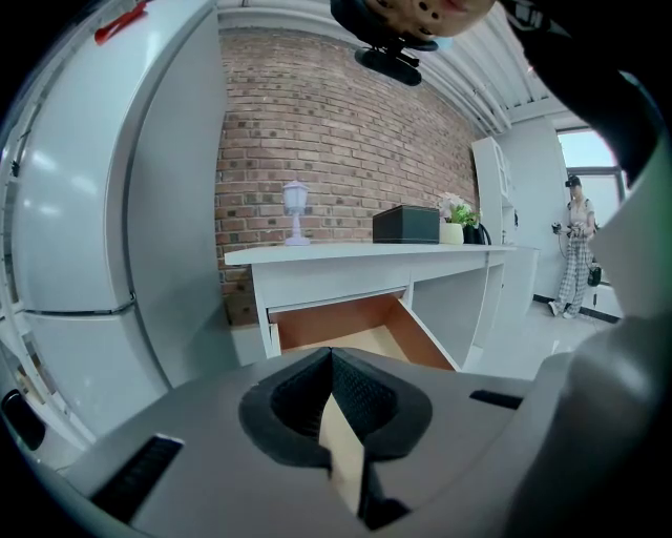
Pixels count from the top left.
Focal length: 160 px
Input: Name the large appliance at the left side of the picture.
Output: A fridge
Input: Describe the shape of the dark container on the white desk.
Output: Box-shaped, with flat rectangular sides
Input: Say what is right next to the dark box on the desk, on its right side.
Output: A pale pot of flowers
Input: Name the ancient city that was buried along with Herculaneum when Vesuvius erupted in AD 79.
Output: Pompeii
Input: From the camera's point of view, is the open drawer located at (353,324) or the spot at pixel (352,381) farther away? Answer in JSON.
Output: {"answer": "open drawer located at (353,324)"}
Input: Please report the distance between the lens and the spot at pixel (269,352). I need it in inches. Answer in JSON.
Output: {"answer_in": 9.6}
